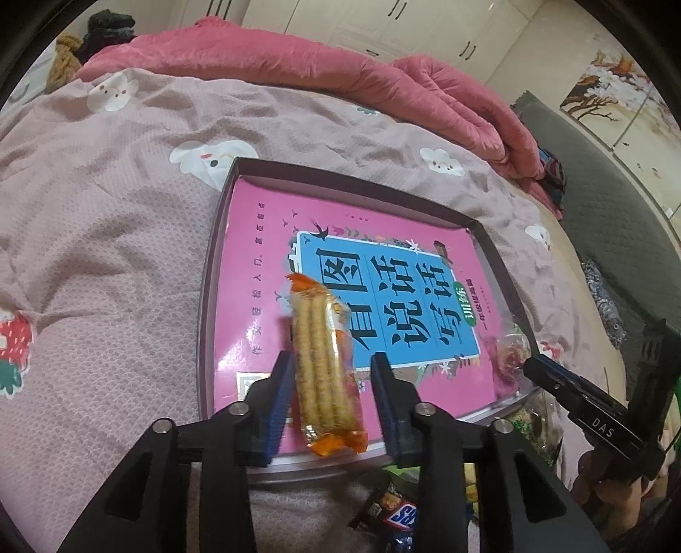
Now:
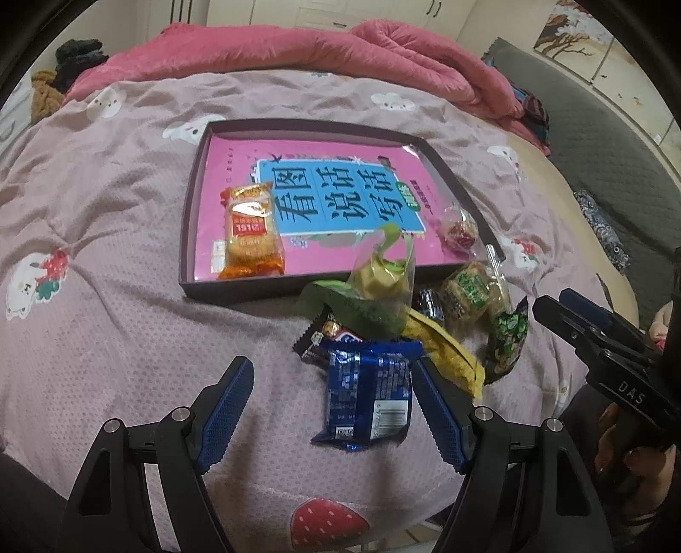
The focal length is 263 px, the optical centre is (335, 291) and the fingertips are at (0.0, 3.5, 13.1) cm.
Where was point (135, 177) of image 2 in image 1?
[123, 227]
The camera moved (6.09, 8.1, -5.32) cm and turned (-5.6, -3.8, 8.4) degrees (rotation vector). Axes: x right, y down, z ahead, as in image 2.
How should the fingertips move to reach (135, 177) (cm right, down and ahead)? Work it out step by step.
Match in image 1: (123, 227)
Lens distortion: too large to triangulate
Depth by eye: about 19.5 cm
Right of the camera: about -20.7 cm
Down from the camera: about -11.8 cm
From the fingertips = (right, down, depth) - fingertips = (-20.7, -11.8, 19.5) - (0.0, 3.5, 13.1) = (-20.7, -15.3, 6.4) cm
If I closed now, would that point be between the fingertips? no
